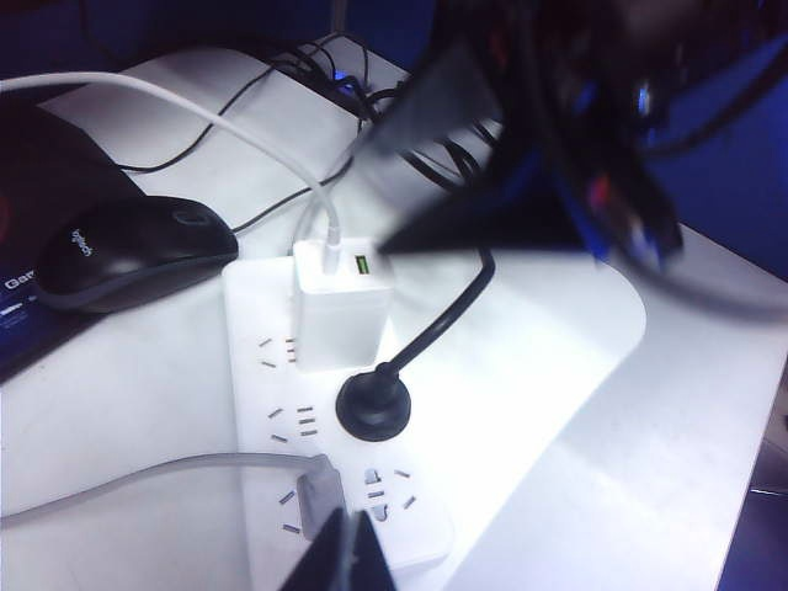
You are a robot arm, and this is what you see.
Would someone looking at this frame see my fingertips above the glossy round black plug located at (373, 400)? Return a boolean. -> False
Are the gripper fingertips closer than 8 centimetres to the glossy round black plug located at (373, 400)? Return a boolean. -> False
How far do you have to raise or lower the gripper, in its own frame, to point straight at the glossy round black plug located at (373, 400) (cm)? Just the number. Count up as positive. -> -9.7
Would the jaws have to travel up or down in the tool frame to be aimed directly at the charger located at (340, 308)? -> down
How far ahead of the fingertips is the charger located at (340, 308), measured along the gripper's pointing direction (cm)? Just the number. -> 15.8
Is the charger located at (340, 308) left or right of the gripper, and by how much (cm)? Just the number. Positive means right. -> -2.2
